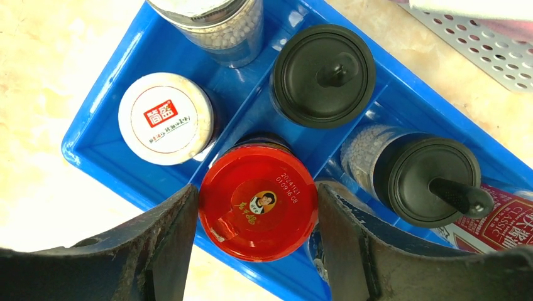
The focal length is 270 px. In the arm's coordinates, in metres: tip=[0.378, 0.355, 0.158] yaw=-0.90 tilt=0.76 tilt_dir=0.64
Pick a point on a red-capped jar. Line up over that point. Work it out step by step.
Red-capped jar: at (258, 191)
Going straight down, the gripper lands at: (259, 189)
Error right in the picture: about -0.001 m
Error up in the picture: about 0.001 m
Picture right, in the arm's axes = (cos(yaw), sin(yaw)) = (cos(-0.90), sin(-0.90)) = (0.622, -0.783)
Picture up, in the arm's axes = (-sin(yaw), cos(yaw)) = (0.783, 0.622)
Move = error right * picture right + error up * picture up = -0.001 * (0.622, -0.783) + 0.001 * (0.783, 0.622) = (0.000, 0.001) m
Target = tip + move = (0.378, 0.355) + (0.000, 0.001) = (0.378, 0.356) m
Length of the move = sqrt(0.000^2 + 0.001^2) = 0.001 m
Lined up to begin with (within 0.02 m)? 0.001 < 0.02, so yes
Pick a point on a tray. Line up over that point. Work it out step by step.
Tray: at (154, 49)
Going straight down, the gripper lands at: (259, 189)
Error right in the picture: about -0.080 m
Error up in the picture: about 0.090 m
Picture right, in the arm's axes = (cos(yaw), sin(yaw)) = (cos(-0.90), sin(-0.90)) = (0.622, -0.783)
Picture up, in the arm's axes = (-sin(yaw), cos(yaw)) = (0.783, 0.622)
Move = error right * picture right + error up * picture up = -0.080 * (0.622, -0.783) + 0.090 * (0.783, 0.622) = (0.021, 0.119) m
Target = tip + move = (0.378, 0.355) + (0.021, 0.119) = (0.399, 0.474) m
Length of the move = sqrt(0.021^2 + 0.119^2) = 0.121 m
Lined up to begin with (within 0.02 m)? 0.121 >= 0.02, so no
